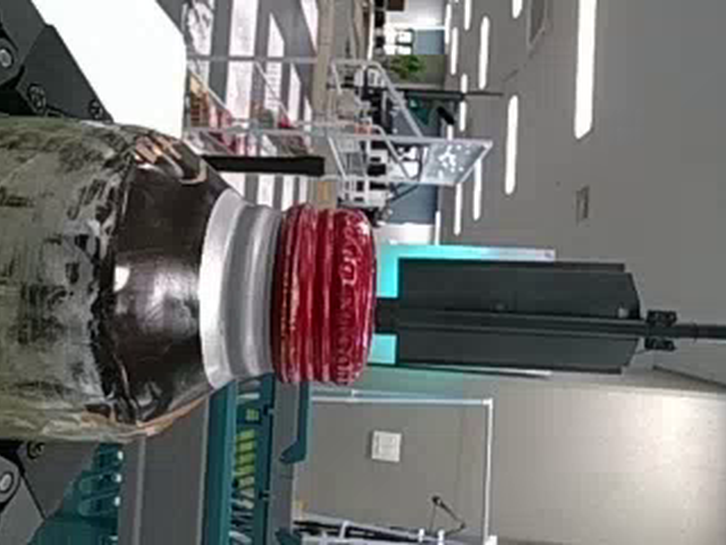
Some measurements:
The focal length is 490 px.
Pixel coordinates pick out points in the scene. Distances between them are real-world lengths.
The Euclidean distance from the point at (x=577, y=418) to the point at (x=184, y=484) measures 2.3 m.
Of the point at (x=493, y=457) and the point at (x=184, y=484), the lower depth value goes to the point at (x=184, y=484).
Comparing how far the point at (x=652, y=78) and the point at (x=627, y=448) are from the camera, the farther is the point at (x=652, y=78).
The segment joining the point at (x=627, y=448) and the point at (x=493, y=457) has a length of 0.6 m.
